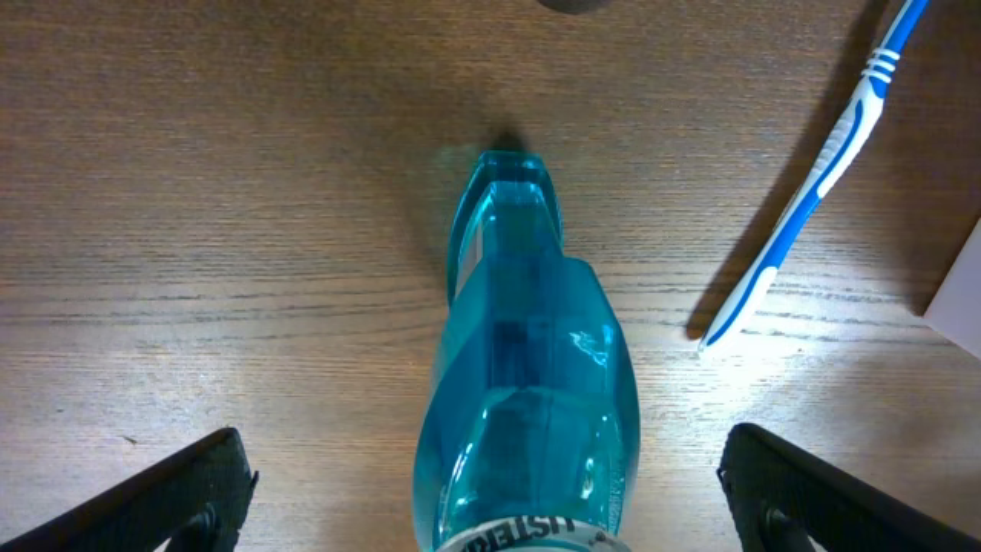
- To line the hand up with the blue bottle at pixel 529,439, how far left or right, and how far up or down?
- 0.7 cm right, 1.6 cm up
